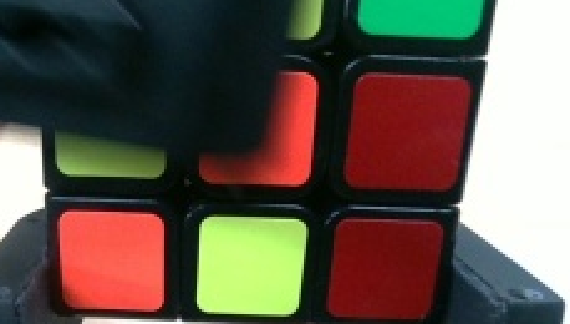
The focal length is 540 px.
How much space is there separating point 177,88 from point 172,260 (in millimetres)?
28

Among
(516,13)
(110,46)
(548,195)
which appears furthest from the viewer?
(516,13)

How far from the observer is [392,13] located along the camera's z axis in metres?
0.07

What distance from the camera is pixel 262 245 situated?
75 mm

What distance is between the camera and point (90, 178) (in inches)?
2.78

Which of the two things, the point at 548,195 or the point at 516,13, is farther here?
the point at 516,13

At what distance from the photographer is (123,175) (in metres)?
0.07

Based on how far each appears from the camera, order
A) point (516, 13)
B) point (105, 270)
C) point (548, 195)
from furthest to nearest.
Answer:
point (516, 13) > point (548, 195) > point (105, 270)

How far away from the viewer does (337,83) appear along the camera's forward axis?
0.231 ft

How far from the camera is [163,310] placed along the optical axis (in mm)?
76

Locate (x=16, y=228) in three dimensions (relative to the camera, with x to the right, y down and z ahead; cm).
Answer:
(-4.4, 1.1, 8.2)

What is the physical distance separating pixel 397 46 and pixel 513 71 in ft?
0.90

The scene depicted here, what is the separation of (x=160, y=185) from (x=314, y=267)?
2.4 centimetres

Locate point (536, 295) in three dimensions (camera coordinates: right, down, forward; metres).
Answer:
(0.031, 0.017, 0.073)

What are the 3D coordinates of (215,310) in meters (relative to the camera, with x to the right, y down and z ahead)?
(-0.010, 0.021, 0.077)

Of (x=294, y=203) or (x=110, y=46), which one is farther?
(x=294, y=203)

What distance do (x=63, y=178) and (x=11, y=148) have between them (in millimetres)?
285

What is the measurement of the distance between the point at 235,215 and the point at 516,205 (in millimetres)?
188

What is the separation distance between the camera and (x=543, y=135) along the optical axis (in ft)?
0.89

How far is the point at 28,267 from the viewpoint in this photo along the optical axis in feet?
0.23

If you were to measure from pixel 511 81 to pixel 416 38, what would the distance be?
264 mm

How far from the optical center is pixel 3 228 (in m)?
0.25

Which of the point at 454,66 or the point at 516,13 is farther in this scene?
the point at 516,13
